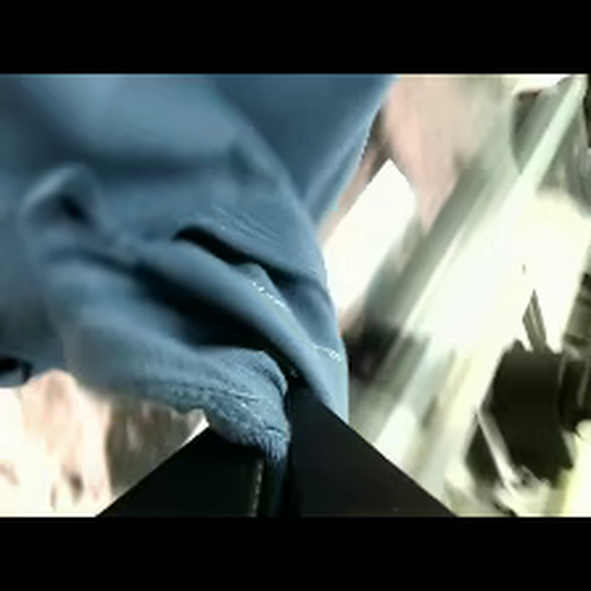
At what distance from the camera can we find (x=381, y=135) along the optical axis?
1.781ft

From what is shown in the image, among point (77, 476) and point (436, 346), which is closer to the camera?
point (77, 476)

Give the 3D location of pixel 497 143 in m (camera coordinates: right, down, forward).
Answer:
(0.261, -0.191, 0.747)

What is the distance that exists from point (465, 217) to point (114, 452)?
19.30 inches

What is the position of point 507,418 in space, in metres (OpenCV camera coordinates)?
(0.256, 0.124, 0.699)

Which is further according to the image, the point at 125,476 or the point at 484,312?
the point at 484,312

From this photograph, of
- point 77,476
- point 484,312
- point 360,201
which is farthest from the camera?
point 484,312

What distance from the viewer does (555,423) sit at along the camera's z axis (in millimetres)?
667

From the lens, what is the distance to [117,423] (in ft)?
1.14

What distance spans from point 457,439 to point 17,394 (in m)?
0.48

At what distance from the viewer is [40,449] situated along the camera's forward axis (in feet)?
1.03

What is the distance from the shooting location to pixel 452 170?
2.161 feet

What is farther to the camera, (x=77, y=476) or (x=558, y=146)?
(x=558, y=146)

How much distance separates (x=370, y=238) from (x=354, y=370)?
0.12 meters

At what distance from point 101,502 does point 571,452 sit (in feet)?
1.78

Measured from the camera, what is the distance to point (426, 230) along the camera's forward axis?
630 millimetres

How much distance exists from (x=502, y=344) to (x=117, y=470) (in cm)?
51.3

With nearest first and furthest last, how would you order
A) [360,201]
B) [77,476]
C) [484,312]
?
[77,476], [360,201], [484,312]

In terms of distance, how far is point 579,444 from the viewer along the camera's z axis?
712 millimetres

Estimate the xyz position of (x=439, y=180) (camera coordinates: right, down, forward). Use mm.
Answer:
(164, -125, 636)

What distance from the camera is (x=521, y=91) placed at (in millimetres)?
720

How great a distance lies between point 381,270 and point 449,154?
0.17 metres

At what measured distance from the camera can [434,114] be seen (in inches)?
23.93
